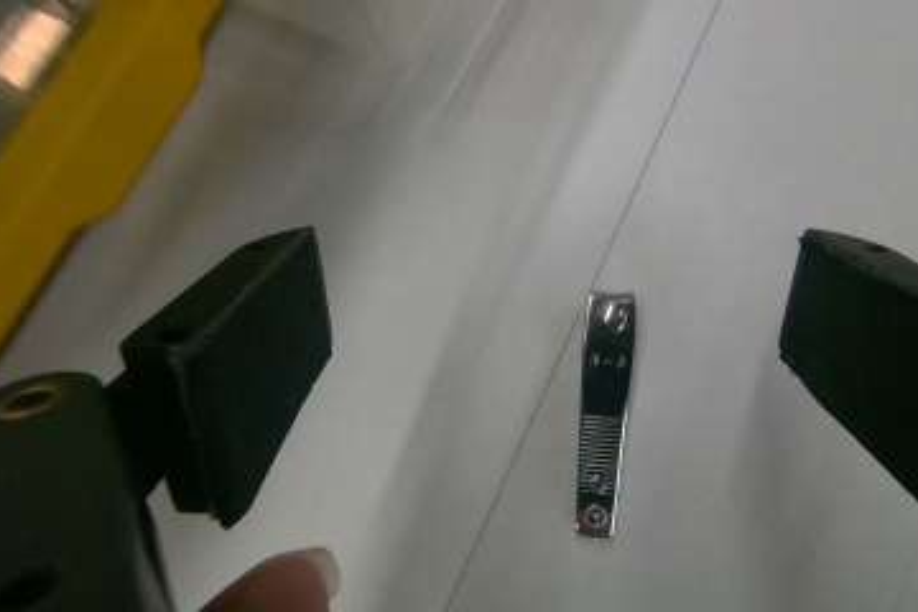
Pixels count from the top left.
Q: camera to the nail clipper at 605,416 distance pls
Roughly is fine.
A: 131 mm.
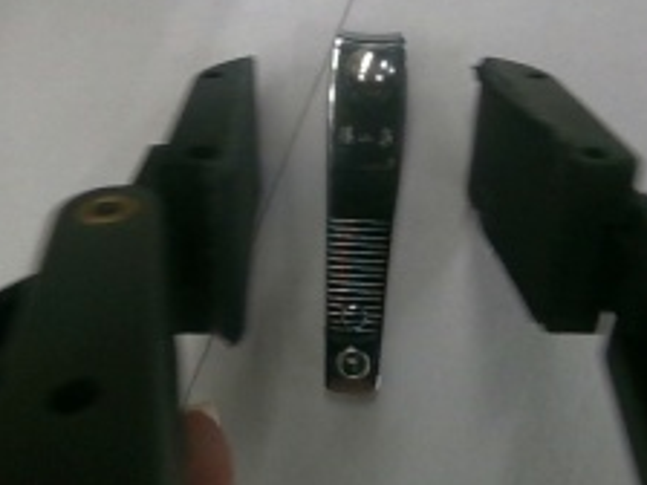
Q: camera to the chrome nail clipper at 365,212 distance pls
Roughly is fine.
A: 101 mm.
